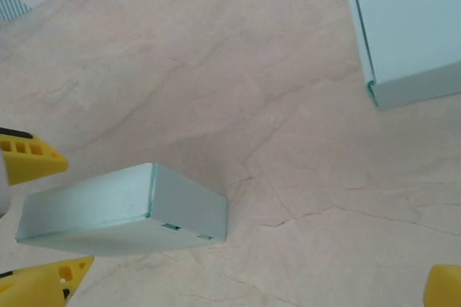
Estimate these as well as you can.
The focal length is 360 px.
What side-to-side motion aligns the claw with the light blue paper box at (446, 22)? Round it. 15 cm right.
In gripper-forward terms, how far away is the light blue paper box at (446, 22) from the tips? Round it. 20 cm.
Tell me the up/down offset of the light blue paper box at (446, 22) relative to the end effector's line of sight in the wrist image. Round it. 4 cm up.
